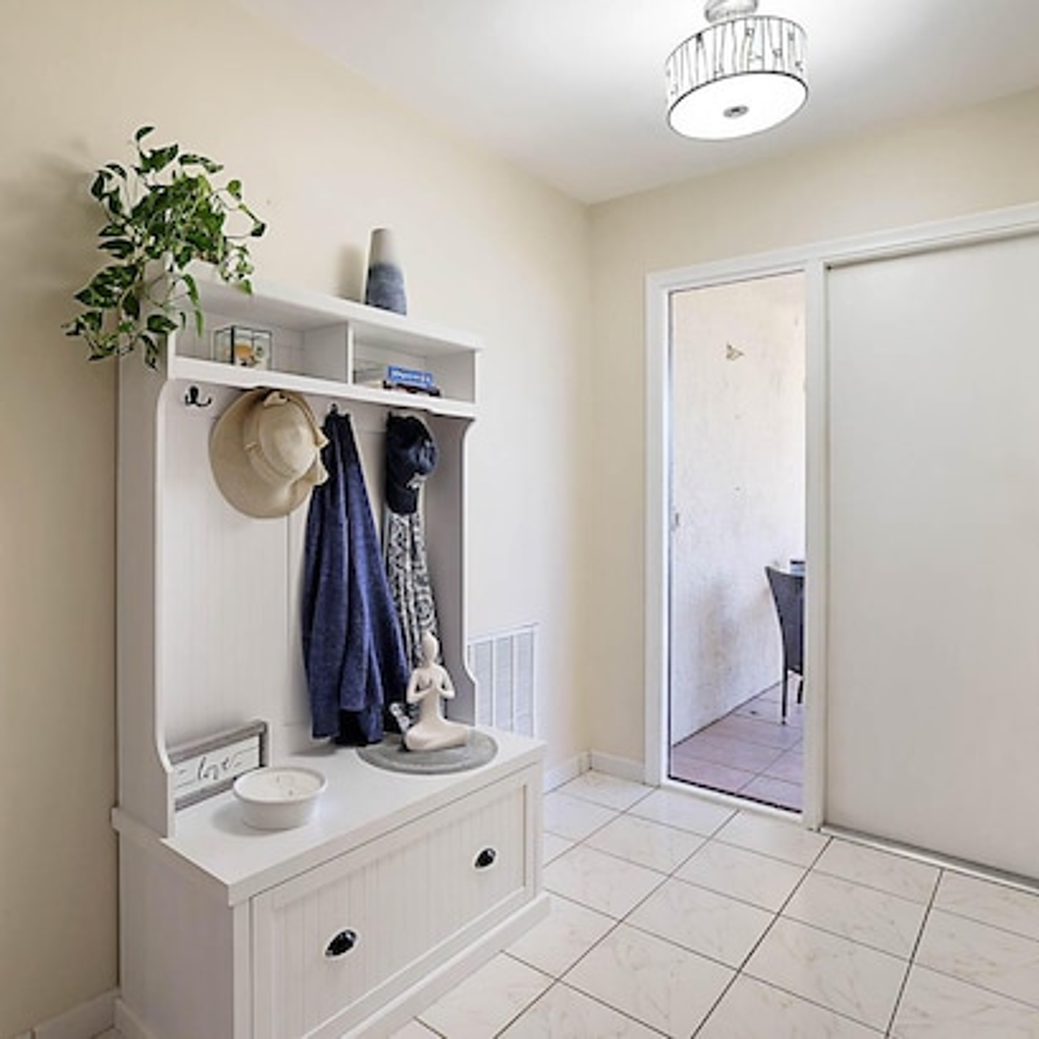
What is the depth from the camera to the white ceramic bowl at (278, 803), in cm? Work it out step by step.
Edges: (232, 791), (324, 791)
Physical size across the line of sight: about 20.6 cm
Size in the image = 324 - 232 = 92 px
Focal length: about 750 px
Depth = focal length * physical size / size in the image = 750 * 20.6 / 92 = 167.9 cm
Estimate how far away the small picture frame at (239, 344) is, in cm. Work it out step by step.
Edges: (212, 346), (272, 346)
Physical size across the line of sight: about 14.7 cm
Size in the image = 272 - 212 = 60 px
Depth = focal length * physical size / size in the image = 750 * 14.7 / 60 = 183.8 cm
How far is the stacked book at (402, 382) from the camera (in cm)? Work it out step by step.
Edges: (354, 372), (439, 386)
Physical size across the line of sight: about 25.6 cm
Size in the image = sqrt((439 - 354)^2 + (386 - 372)^2) = 86 px
Depth = focal length * physical size / size in the image = 750 * 25.6 / 86 = 223.3 cm
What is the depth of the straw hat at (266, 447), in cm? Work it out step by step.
Edges: (266, 389), (266, 520)
Physical size across the line of sight: about 33.1 cm
Size in the image = 520 - 389 = 131 px
Depth = focal length * physical size / size in the image = 750 * 33.1 / 131 = 189.5 cm
